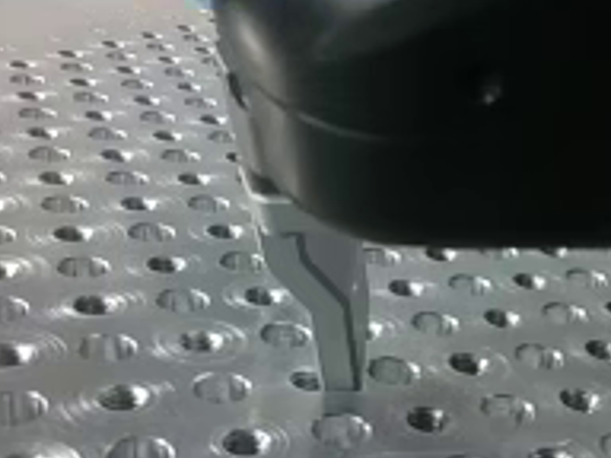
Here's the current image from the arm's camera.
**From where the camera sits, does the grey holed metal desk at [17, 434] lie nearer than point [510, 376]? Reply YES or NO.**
YES

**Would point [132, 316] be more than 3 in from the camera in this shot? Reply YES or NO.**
YES

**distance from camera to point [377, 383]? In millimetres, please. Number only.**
154

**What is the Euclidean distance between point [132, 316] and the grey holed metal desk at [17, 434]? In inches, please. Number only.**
1.4

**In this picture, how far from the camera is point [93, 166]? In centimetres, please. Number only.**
22.7

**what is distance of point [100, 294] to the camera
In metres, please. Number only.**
0.173

